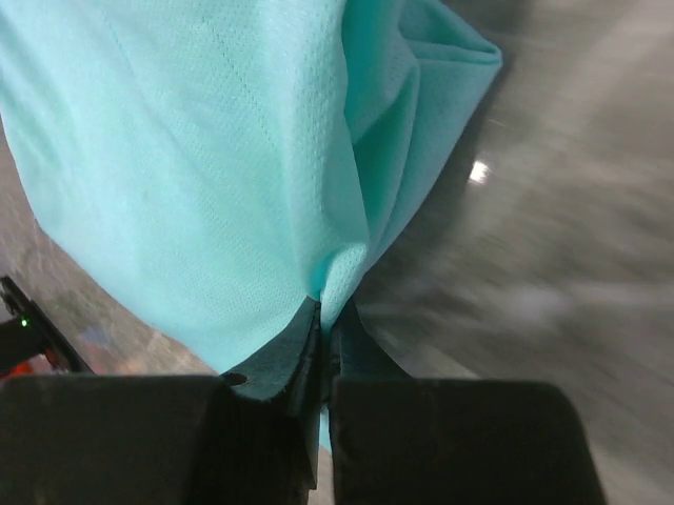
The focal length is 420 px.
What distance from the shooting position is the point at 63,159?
8.82 inches

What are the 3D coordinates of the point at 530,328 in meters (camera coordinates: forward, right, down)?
(0.117, 0.053, 0.022)

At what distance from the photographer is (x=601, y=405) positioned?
0.11 meters

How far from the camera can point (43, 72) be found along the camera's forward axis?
0.21 metres

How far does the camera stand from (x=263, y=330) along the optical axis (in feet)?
0.55

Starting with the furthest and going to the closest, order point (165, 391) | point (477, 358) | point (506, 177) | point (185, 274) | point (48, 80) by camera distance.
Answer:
point (48, 80), point (185, 274), point (477, 358), point (506, 177), point (165, 391)

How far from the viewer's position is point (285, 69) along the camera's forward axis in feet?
0.34

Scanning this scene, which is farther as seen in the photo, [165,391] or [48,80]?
[48,80]

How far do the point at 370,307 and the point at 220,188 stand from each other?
2.78 inches

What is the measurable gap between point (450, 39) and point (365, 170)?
38 millimetres

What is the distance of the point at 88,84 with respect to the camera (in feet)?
0.62

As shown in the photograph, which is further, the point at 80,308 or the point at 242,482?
the point at 80,308

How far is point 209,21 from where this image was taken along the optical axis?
0.409ft

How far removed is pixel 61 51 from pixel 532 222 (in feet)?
0.71

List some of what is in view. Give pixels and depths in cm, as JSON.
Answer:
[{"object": "t-shirt", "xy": [200, 147], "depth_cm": 15.1}]

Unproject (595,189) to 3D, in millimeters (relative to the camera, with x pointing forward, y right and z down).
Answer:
(93, 57, -14)

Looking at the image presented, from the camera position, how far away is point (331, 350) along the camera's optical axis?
0.09m

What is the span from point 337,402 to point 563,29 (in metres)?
0.09
